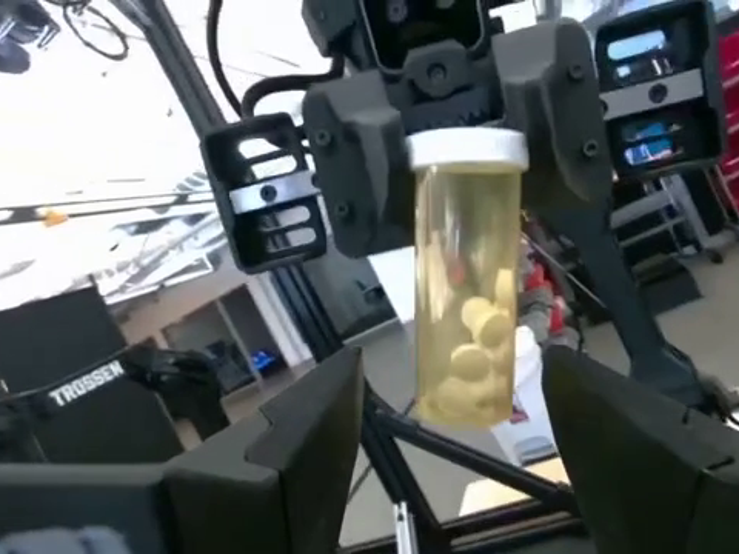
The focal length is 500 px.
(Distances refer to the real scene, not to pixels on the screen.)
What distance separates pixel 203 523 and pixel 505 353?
0.074 metres

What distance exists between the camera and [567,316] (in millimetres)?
3411

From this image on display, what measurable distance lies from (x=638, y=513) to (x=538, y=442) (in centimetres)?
256.9

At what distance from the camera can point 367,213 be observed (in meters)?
0.171

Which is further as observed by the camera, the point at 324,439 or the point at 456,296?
the point at 456,296

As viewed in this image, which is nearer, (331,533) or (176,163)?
(331,533)

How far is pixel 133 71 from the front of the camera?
10.254 feet

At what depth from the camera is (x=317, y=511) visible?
0.235 feet

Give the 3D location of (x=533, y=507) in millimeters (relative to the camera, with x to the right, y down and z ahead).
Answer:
(219, 307, 641)

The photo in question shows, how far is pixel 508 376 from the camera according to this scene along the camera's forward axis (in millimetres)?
103

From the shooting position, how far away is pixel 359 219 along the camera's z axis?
0.174 m

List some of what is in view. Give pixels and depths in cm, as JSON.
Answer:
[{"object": "yellow-tan medicine bottle", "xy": [467, 293], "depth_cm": 10.3}]

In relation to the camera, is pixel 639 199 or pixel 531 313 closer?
pixel 531 313

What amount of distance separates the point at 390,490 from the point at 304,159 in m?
0.572

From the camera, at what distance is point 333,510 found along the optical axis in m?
0.080

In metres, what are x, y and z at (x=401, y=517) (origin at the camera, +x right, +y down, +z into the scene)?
(0.043, 0.320, 0.653)

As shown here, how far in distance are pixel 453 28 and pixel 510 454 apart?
2.559m

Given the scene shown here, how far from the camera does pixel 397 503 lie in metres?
0.663
